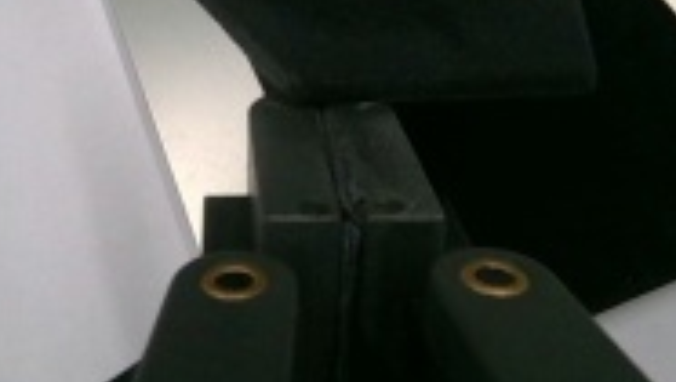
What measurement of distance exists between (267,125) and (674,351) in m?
0.12

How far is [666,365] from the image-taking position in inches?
6.99

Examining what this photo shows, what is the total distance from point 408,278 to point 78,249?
132 millimetres

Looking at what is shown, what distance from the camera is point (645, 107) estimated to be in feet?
0.66

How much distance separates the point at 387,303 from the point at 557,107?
0.13 meters

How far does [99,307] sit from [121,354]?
1.3 cm

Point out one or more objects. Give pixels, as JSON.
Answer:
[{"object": "black cloth", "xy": [423, 1]}]

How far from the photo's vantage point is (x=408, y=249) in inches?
3.13

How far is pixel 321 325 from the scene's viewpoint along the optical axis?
0.264 feet

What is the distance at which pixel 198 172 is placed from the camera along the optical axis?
196mm

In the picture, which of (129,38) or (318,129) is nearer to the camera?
(318,129)

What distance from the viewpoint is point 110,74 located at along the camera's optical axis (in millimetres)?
211

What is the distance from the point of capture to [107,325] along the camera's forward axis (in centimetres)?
18.5

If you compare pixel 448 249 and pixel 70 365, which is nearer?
pixel 448 249

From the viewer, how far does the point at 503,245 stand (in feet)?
0.62

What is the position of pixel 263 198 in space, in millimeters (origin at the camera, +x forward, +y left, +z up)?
(81, 8, -1)

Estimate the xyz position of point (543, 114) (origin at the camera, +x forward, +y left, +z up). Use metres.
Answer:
(0.200, -0.050, 0.019)
